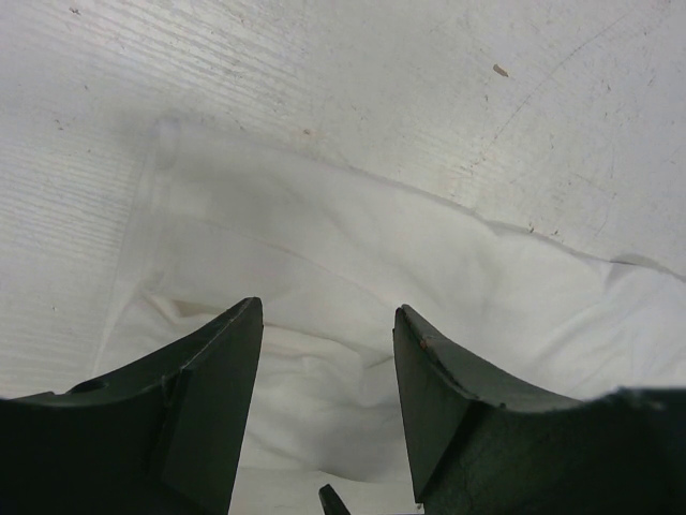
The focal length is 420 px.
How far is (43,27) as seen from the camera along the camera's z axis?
0.170 meters

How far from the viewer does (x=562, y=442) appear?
0.042 m

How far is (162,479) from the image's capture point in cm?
7.1

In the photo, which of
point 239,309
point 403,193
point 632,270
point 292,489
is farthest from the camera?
point 632,270

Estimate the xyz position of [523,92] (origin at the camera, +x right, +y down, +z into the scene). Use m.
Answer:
(0.113, -0.105, 0.258)

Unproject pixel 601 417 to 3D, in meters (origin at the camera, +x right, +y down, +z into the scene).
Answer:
(0.022, 0.013, 0.036)

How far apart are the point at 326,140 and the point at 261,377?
0.150m

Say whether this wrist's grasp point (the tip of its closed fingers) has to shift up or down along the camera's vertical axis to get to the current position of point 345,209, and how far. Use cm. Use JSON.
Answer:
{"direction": "up", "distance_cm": 4.8}

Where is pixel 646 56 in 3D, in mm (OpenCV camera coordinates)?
(206, -138, 280)

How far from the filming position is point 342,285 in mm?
264

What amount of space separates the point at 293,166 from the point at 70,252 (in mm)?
118

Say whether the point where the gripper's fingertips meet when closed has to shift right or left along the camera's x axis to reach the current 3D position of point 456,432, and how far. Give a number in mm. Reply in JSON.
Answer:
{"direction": "right", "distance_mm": 24}

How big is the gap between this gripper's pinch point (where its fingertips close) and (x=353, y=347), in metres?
0.140

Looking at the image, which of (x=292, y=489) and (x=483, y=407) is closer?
(x=483, y=407)

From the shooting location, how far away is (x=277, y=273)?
0.807ft

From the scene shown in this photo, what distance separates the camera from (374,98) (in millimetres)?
228

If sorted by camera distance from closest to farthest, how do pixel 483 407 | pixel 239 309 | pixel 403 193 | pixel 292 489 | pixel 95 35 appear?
pixel 483 407, pixel 239 309, pixel 95 35, pixel 403 193, pixel 292 489

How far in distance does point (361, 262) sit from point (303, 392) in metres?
0.097

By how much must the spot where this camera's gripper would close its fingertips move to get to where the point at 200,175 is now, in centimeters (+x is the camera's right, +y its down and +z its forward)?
(-6.5, -6.1, 6.2)

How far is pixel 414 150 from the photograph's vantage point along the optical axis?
24.8cm

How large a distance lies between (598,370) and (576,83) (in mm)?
264

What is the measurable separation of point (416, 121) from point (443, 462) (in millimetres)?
203

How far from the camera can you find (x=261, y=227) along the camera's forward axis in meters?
0.233

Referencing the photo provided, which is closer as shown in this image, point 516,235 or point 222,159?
point 222,159

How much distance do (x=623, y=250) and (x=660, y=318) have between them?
0.108 metres

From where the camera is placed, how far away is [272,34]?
20.0 centimetres

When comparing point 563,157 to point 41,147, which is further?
point 563,157
